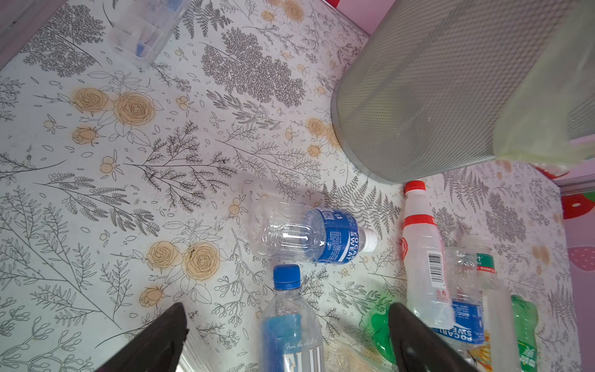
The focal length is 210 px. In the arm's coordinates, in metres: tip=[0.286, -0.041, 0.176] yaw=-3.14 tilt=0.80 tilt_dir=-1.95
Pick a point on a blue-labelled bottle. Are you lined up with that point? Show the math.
Blue-labelled bottle: pixel (292, 352)
Where the gripper would land if lowered straight down: (235, 278)
Gap right in the picture ≈ 0.047 m
Gap up in the picture ≈ -0.057 m
Picture right, in the arm's axes = (cos(yaw), sin(yaw)) = (cos(-3.14), sin(-3.14)) = (-1.000, -0.002)
Picture up, in the arm's axes = (-sin(yaw), cos(yaw)) = (0.002, -1.000)
Move = gap right * picture right + gap up * picture up = 0.047 * (-1.000, -0.002) + (-0.057) * (0.002, -1.000) = (-0.047, 0.057) m
Target = tip + move = (0.286, -0.041) + (-0.047, 0.057) = (0.239, 0.016) m
Distance to move = sqrt((-0.047)^2 + 0.057^2) = 0.074 m
Lined up (within 0.02 m)? 0.074 >= 0.02, so no
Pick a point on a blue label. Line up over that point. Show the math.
Blue label: pixel (341, 248)
Where the gripper would land if lowered straight down: (235, 278)
Gap right in the picture ≈ 0.109 m
Gap up in the picture ≈ 0.031 m
Picture right, in the arm's axes = (cos(yaw), sin(yaw)) = (cos(-3.14), sin(-3.14)) = (-1.000, -0.002)
Picture up, in the arm's axes = (-sin(yaw), cos(yaw)) = (0.002, -1.000)
Move = gap right * picture right + gap up * picture up = 0.109 * (-1.000, -0.002) + 0.031 * (0.002, -1.000) = (-0.109, -0.031) m
Target = tip + move = (0.286, -0.041) + (-0.109, -0.031) = (0.177, -0.072) m
Distance to move = sqrt((-0.109)^2 + (-0.031)^2) = 0.113 m
Lined up to begin with (within 0.02 m)? 0.113 >= 0.02, so no
